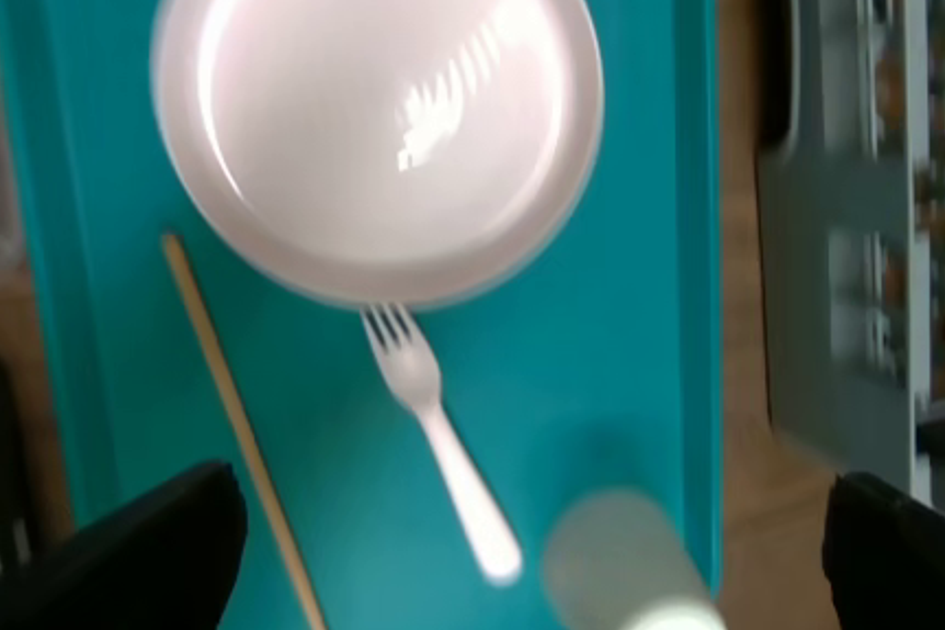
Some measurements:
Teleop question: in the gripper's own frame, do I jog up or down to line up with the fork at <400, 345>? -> Down
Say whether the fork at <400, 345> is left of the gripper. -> Yes
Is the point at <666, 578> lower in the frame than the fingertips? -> Yes
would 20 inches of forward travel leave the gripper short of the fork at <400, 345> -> No
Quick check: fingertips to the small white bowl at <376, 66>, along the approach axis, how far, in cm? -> 24.7 centimeters
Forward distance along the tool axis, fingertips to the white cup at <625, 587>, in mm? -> 146 millimeters
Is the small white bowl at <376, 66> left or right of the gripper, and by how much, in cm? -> 7.1 centimeters left
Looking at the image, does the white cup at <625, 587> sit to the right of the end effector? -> Yes
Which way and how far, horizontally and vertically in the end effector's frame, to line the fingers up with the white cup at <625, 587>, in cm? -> 4.0 centimeters right; 20.3 centimeters down
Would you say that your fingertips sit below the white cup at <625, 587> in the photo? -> No
